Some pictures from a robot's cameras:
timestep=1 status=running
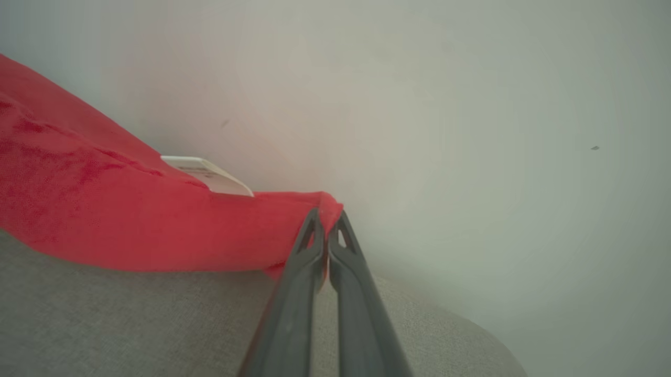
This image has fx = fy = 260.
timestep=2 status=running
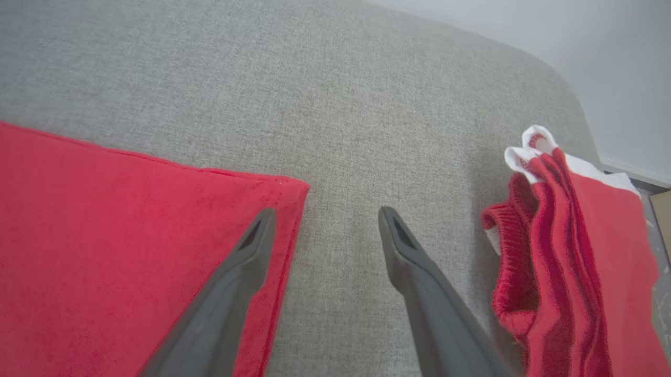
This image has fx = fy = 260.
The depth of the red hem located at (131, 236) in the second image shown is 4.5 in.
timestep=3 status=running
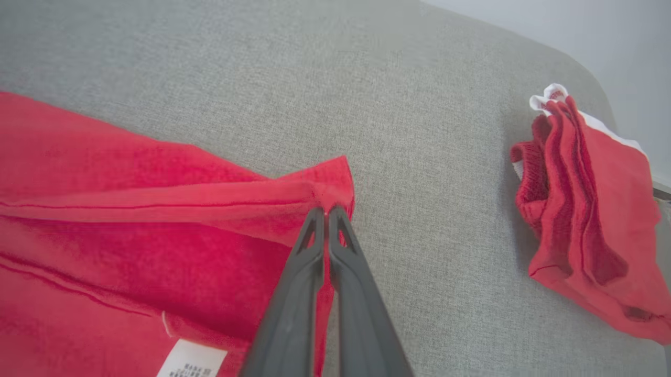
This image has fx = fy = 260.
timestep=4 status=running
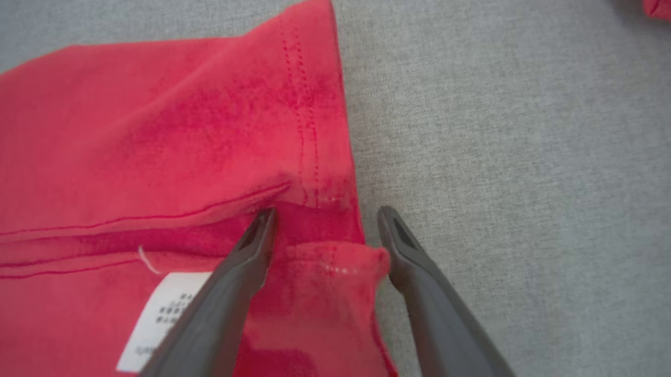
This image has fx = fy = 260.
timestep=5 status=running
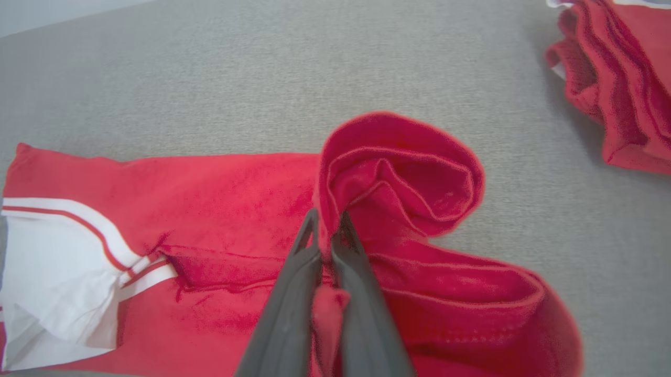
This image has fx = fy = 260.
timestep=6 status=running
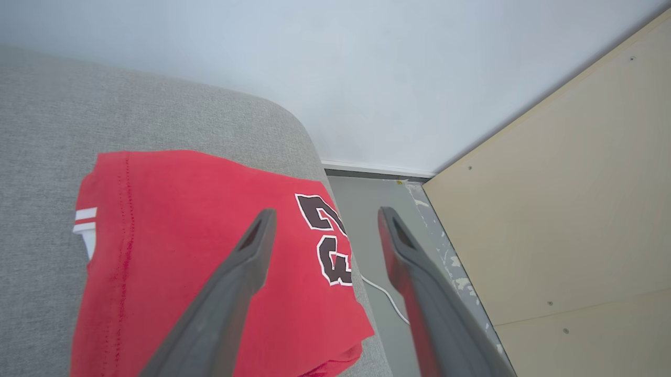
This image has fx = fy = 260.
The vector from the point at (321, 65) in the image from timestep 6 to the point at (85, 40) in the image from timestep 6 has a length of 13.6 in.
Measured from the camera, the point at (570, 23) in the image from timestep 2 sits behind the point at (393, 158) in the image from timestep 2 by 7.3 in.
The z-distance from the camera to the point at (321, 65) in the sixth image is 18.6 in.
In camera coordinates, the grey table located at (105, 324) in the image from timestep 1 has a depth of 5.2 in.
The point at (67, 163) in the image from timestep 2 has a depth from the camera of 4.6 in.
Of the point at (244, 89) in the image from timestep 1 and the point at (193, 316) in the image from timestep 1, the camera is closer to the point at (193, 316) in the image from timestep 1.
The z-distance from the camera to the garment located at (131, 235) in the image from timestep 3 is 5.8 in.
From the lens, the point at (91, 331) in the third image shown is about 5.0 in away.
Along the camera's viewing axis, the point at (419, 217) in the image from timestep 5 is 6.2 in out.
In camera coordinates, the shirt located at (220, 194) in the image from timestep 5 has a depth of 6.9 in.
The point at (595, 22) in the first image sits 8.0 in from the camera.
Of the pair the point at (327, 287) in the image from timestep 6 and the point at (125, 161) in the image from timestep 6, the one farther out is the point at (327, 287) in the image from timestep 6.
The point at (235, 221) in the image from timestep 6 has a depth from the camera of 6.9 in.
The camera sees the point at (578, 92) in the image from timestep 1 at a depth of 9.3 in.
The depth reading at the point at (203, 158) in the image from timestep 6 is 7.3 in.
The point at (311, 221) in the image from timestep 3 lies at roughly 3.6 in from the camera.
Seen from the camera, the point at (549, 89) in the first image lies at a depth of 9.5 in.
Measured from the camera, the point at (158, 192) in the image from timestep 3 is 5.7 in away.
